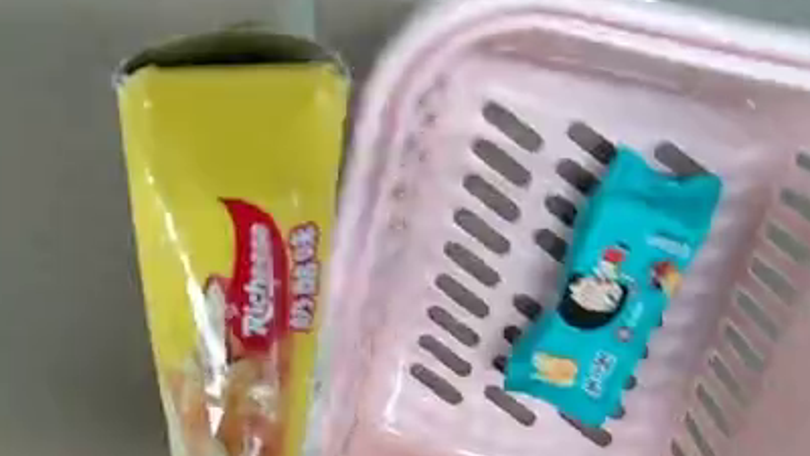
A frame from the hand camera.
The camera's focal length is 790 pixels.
Width-wise, the teal snack pack located at <642, 225> comes in at 5cm.
The length of the teal snack pack located at <642, 225> is about 12cm.
Comparing the teal snack pack located at <642, 225> with the yellow pack located at <229, 114>, the object at greater depth is the teal snack pack.
